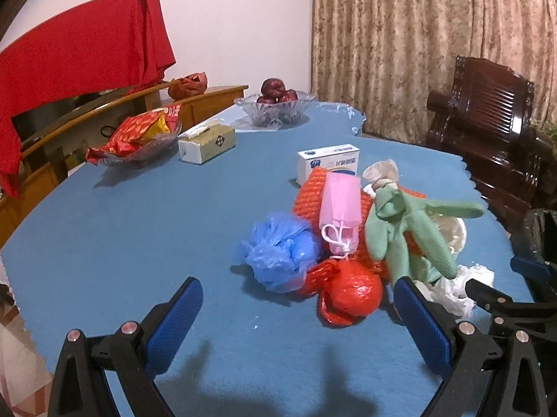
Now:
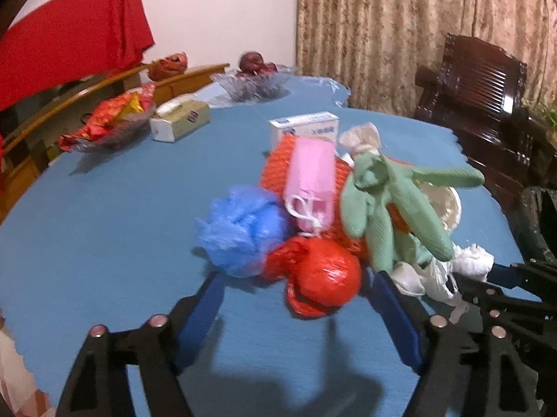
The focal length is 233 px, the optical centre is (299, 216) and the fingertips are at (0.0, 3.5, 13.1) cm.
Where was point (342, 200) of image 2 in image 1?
[366, 227]
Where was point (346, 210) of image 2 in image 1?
[370, 237]
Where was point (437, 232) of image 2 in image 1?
[445, 255]
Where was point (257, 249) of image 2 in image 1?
[297, 269]
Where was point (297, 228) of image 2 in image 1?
[328, 251]
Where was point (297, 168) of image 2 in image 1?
[329, 200]
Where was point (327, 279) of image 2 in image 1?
[355, 293]
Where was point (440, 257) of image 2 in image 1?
[447, 275]
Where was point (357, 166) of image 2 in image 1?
[378, 198]
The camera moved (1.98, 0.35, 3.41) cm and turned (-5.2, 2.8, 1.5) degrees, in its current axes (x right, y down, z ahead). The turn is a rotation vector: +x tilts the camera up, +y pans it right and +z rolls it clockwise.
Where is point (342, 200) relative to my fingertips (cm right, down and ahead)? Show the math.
Match in image 1: (366, 227)
Lens distortion: too large to triangulate
Estimated depth ≈ 19.8 cm
Right of the camera = (x - centre x) · depth / focal length = (342 - 299) · 19.8 / 233 = 3.7 cm
Down from the camera = (y - centre y) · depth / focal length = (200 - 216) · 19.8 / 233 = -1.4 cm
Offset = (right, down, depth) - fingertips = (3.7, -1.4, 19.8) - (0.0, 3.5, 13.1) = (3.7, -4.9, 6.7) cm
Is that point where the fingertips would close? no
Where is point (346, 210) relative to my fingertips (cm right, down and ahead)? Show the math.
Match in image 1: (370, 237)
Lens distortion: too large to triangulate
Estimated depth ≈ 18.5 cm
Right of the camera = (x - centre x) · depth / focal length = (346 - 299) · 18.5 / 233 = 3.7 cm
Down from the camera = (y - centre y) · depth / focal length = (210 - 216) · 18.5 / 233 = -0.5 cm
Offset = (right, down, depth) - fingertips = (3.7, -0.5, 18.5) - (0.0, 3.5, 13.1) = (3.7, -4.0, 5.4) cm
Is that point where the fingertips would close? no
